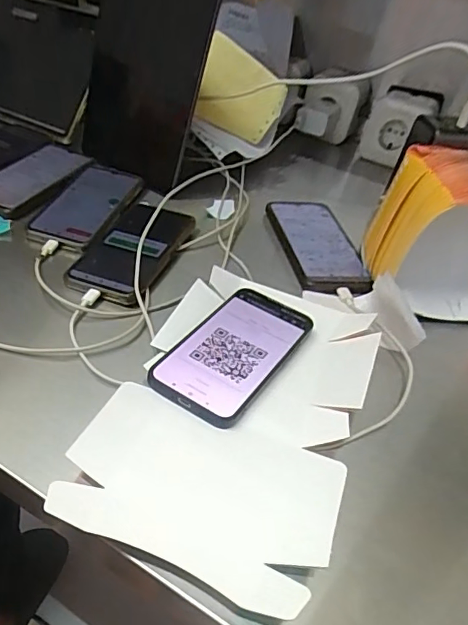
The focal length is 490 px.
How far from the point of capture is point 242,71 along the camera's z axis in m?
0.720

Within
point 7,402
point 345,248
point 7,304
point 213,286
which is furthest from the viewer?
point 345,248

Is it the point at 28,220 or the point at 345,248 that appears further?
the point at 345,248

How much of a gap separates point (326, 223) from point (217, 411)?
342mm

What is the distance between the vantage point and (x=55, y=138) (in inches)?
27.92

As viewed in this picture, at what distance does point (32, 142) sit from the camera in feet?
2.256

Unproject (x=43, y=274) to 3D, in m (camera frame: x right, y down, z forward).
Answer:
(-0.194, -0.035, 0.489)

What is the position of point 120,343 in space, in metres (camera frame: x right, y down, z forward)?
(-0.102, 0.030, 0.425)

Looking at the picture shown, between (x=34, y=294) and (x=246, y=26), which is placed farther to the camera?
(x=246, y=26)

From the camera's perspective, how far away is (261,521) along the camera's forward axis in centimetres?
29.6

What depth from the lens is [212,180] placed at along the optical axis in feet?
2.178

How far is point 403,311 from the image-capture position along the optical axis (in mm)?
471

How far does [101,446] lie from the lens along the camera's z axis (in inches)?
12.20

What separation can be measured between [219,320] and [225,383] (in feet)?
0.256

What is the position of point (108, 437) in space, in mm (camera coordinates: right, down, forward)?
(-87, 87, 318)

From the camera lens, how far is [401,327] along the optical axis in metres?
0.475

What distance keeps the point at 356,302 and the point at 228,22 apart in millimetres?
592

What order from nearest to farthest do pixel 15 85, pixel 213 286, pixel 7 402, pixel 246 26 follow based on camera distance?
pixel 7 402
pixel 213 286
pixel 246 26
pixel 15 85

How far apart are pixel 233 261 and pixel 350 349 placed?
0.176m

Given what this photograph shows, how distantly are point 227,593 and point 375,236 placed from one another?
0.422 m

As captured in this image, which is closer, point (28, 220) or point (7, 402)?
point (7, 402)

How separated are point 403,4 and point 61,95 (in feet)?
1.775

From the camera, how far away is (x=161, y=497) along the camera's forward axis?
293 mm
